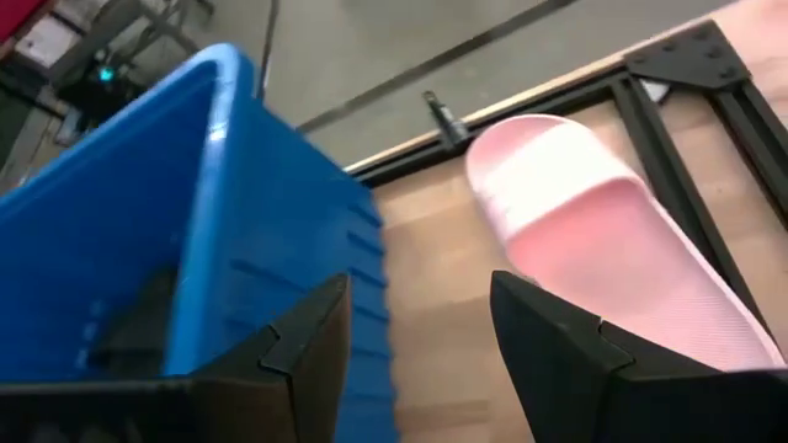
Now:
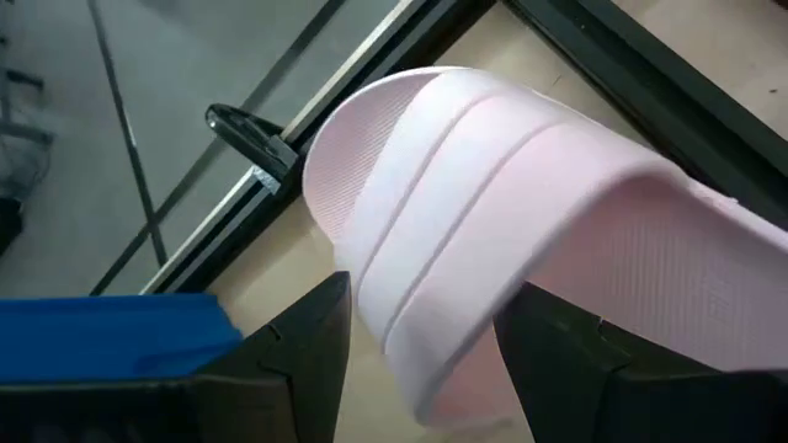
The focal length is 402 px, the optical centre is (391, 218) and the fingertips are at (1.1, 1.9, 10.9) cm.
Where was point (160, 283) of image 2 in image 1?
[355, 172]
